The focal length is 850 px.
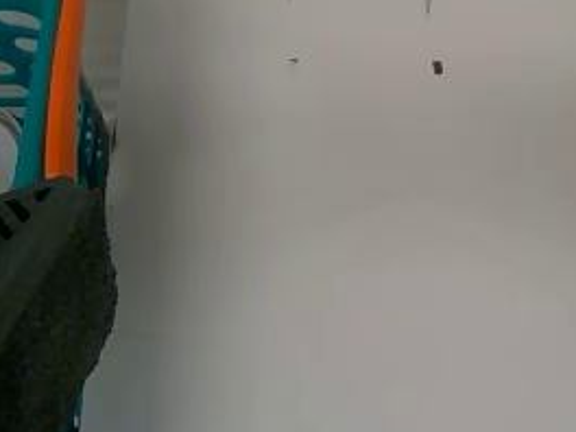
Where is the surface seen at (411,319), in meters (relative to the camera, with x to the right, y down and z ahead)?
(0.044, 0.036, 0.304)

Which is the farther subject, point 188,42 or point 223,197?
point 188,42

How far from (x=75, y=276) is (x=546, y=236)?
0.753ft

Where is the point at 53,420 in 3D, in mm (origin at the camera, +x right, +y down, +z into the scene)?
(-27, 24, 109)

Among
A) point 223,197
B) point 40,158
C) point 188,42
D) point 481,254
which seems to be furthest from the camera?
point 188,42

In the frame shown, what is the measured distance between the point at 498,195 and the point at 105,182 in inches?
6.00

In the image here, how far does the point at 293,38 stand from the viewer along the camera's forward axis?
0.350 m

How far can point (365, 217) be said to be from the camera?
320mm

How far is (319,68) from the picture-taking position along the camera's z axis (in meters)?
0.343

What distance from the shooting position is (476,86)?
332 millimetres

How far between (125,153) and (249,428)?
0.115 m

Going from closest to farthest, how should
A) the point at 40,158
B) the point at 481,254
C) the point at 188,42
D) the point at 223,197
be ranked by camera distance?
the point at 40,158 < the point at 481,254 < the point at 223,197 < the point at 188,42

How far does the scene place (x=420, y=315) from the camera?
305 mm

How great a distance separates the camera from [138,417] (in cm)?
30.7

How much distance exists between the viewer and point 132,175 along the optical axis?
338 millimetres

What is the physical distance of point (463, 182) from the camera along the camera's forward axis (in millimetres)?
319

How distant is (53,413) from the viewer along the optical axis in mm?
108

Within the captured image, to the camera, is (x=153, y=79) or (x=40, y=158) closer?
(x=40, y=158)

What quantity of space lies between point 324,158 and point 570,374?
120 mm

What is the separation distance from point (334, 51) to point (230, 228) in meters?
0.084

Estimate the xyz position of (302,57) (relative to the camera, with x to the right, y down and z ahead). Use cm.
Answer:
(0.6, -6.5, 34.6)

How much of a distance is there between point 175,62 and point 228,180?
58 mm
